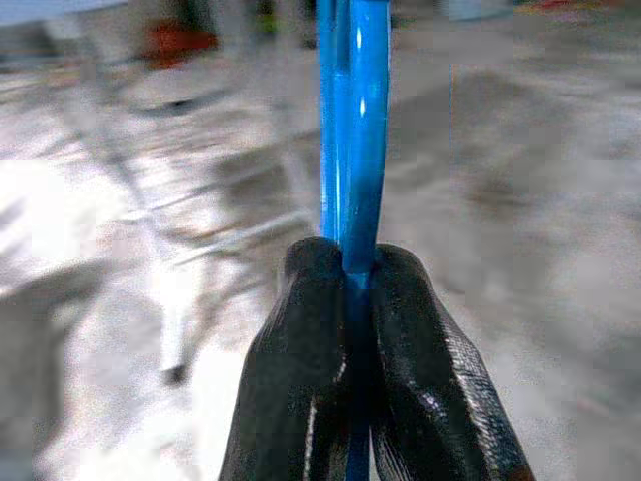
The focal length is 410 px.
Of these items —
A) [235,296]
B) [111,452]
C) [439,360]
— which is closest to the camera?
[439,360]

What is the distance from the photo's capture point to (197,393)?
2.653ft

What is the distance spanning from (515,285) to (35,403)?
1.04 meters

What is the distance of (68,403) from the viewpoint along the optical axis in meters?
0.83

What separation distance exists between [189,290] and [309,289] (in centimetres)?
97.3

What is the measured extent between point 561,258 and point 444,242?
0.859 feet

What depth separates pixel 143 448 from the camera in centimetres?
75.3

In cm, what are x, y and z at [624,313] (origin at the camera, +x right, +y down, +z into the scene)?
(62.3, 15.3, 84.5)

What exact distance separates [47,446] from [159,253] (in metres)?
0.42

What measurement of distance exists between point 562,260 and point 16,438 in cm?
120.2

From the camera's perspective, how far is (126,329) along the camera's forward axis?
0.93 meters

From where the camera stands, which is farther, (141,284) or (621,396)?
(141,284)

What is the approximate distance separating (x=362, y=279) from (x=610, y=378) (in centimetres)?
93.5

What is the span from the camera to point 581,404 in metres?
0.77

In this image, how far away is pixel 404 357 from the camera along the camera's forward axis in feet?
0.20

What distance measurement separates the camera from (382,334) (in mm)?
65

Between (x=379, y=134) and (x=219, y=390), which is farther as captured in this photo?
(x=219, y=390)

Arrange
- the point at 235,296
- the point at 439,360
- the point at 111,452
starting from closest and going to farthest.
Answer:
the point at 439,360 → the point at 111,452 → the point at 235,296

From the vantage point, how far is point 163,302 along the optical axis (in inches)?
37.98

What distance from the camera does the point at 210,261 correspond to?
1038 mm

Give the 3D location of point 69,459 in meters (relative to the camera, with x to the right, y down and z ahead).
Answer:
(-0.477, 0.410, 0.759)

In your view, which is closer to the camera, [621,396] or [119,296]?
[621,396]

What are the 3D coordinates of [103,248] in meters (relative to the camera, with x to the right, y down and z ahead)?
(-0.606, 0.023, 1.114)
